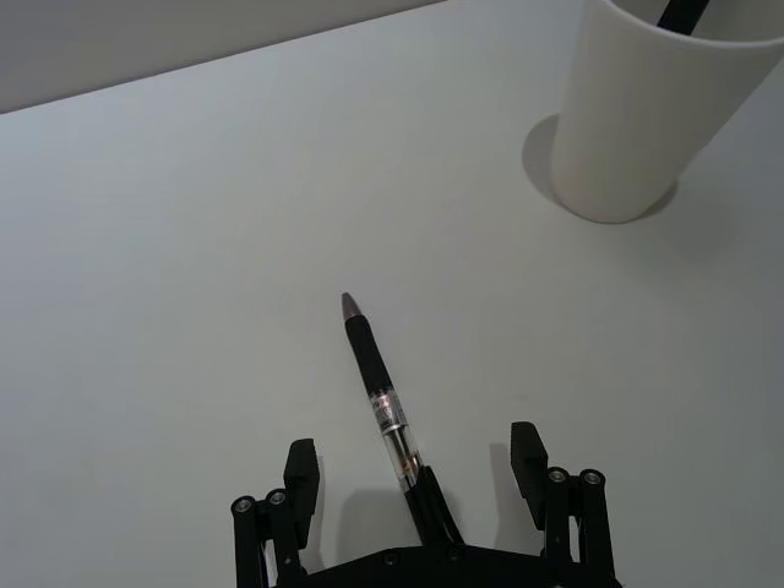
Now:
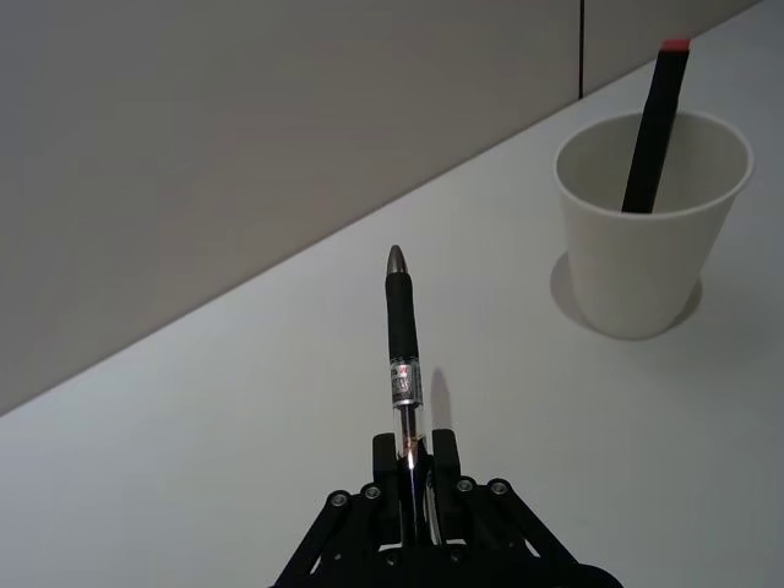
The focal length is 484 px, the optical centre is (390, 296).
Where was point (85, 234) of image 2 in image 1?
out of view
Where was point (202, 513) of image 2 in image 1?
[66, 403]
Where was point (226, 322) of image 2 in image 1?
[119, 189]
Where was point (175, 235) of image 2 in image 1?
[61, 71]
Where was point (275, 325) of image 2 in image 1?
[181, 201]
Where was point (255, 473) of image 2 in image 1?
[139, 364]
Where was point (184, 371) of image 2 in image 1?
[57, 237]
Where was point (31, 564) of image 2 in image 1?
out of view
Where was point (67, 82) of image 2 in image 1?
out of view
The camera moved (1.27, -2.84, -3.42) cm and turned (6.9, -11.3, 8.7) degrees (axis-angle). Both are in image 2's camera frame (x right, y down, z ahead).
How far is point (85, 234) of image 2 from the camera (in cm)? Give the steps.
Same point in image 1: out of view, so can't triangulate
Estimated depth ≈ 37.9 cm
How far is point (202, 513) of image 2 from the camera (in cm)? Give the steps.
Same point in image 1: (66, 403)
Lens distortion: small
With the camera's turn undone = (66, 403) rotated by (-6.9, 11.3, -8.7) degrees = (202, 490)
Parallax in y = 490 - 513 = -23 px
Pixels from centre = 490 - 296 = 194 px
Depth = (focal length · move down - pixels from centre · move ahead) / parallax = (484 · (-2.84) - 194 · (-3.42)) / (-23) = (-1374.56 - (-663.48)) / (-23) = -711.08 / (-23) = 30.9 cm
